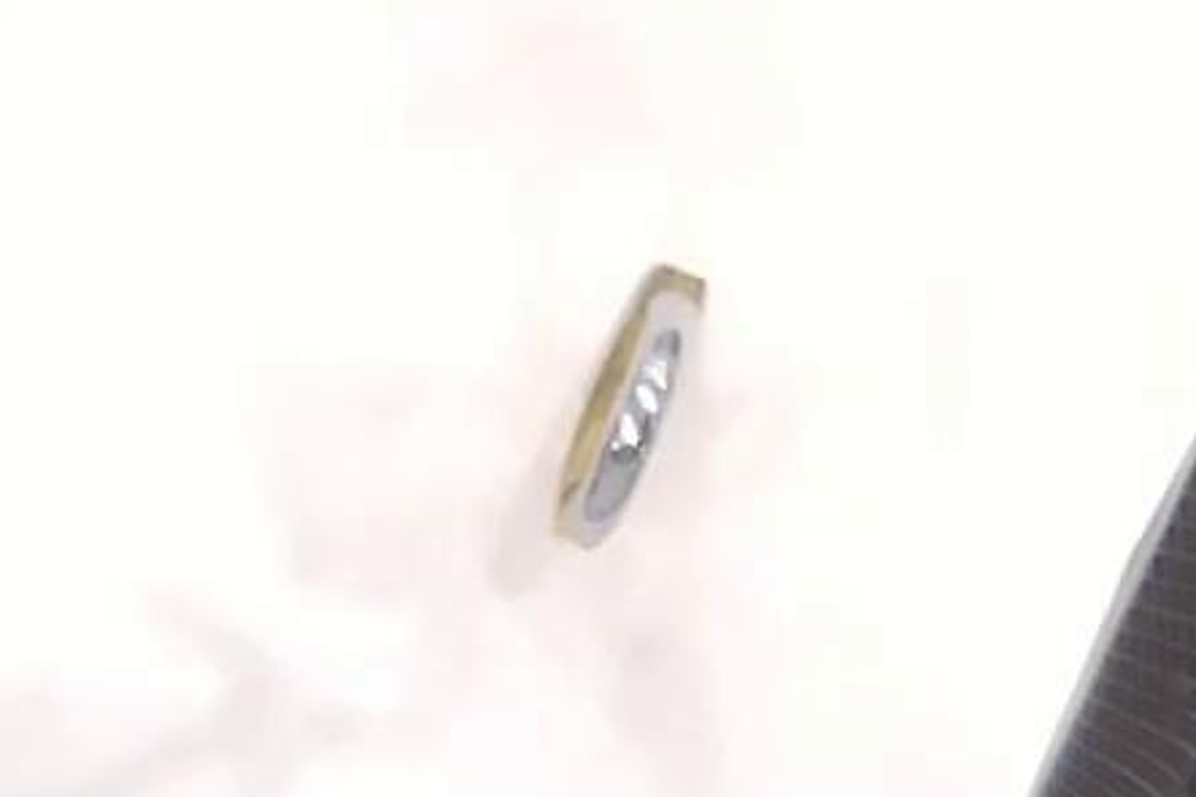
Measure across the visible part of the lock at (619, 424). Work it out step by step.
True size ≈ 5.1 cm
Opposite edges: (572, 545), (680, 271)
Size in pixels = √((680 - 572)² + (545 - 271)²) = 295 px
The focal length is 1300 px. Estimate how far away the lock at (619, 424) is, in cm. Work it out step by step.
Distance from the camera = focal length × true size / size in pixels = 1300 × 5.1 / 295 = 22.5 cm
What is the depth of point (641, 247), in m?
0.223
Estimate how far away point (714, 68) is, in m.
0.218
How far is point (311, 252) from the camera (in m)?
0.227
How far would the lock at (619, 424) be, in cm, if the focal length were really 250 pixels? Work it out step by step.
Distance from the camera = focal length × true size / size in pixels = 250 × 5.1 / 295 = 4.3 cm
